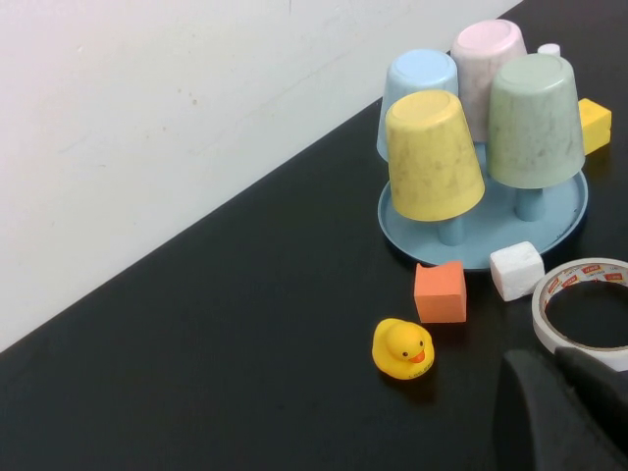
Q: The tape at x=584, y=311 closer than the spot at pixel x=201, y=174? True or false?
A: true
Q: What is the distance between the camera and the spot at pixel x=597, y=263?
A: approximately 49.4 centimeters
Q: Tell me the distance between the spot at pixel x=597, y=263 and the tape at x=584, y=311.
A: approximately 4.2 centimeters
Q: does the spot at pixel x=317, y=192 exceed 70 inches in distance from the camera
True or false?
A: false
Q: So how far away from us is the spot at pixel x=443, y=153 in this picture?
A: approximately 47.3 centimeters
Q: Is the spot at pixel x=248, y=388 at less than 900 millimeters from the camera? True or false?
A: true
